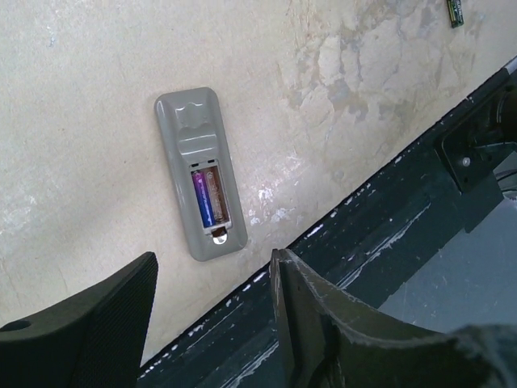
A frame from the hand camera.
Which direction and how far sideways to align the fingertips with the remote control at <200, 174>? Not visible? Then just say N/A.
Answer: 1.9 centimetres to the left.
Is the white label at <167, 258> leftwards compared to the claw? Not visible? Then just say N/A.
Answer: N/A
